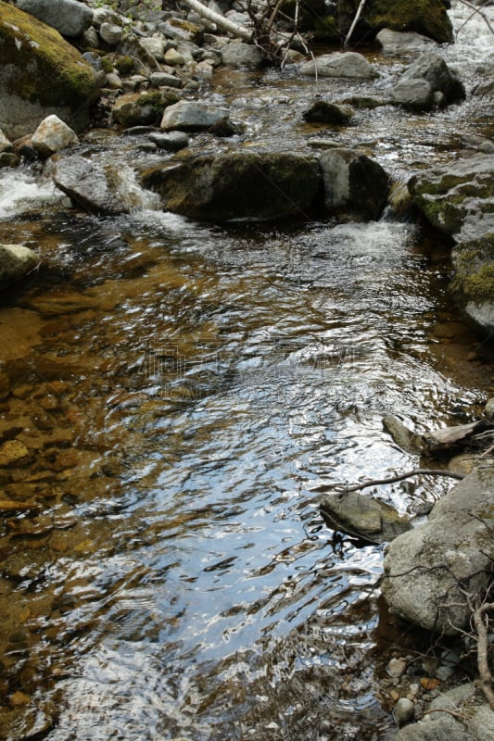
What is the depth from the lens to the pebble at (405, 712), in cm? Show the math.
Edge pixels: (403, 697), (403, 725)
Physical span across the line of sight ~ 10.1 cm
Apparent span = 725 - 697 = 28 px
Focal length ~ 630 px
Depth = focal length * physical span / apparent span = 630 * 10.1 / 28 = 227.2 cm
